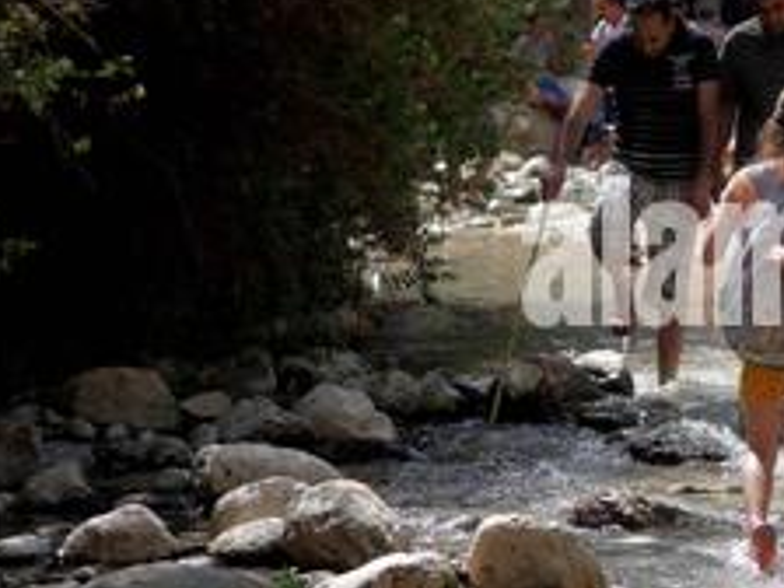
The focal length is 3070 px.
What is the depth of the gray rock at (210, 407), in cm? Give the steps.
Endpoints: (179, 406), (233, 402)
Real size: about 23.8 cm
Size in the image = sqrt((233 - 179)^2 + (406 - 402)^2) = 54 px
Distance = focal length * real size / size in the image = 3070 * 23.8 / 54 = 1353.1 cm
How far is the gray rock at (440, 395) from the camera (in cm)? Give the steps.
Endpoints: (415, 396), (465, 396)
Real size: about 23.1 cm
Size in the image = 465 - 415 = 50 px
Distance = focal length * real size / size in the image = 3070 * 23.1 / 50 = 1418.3 cm
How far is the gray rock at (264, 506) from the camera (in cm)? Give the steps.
Endpoints: (212, 508), (307, 484)
Real size: about 34.0 cm
Size in the image = sqrt((307 - 212)^2 + (508 - 484)^2) = 98 px
Distance = focal length * real size / size in the image = 3070 * 34.0 / 98 = 1065.1 cm
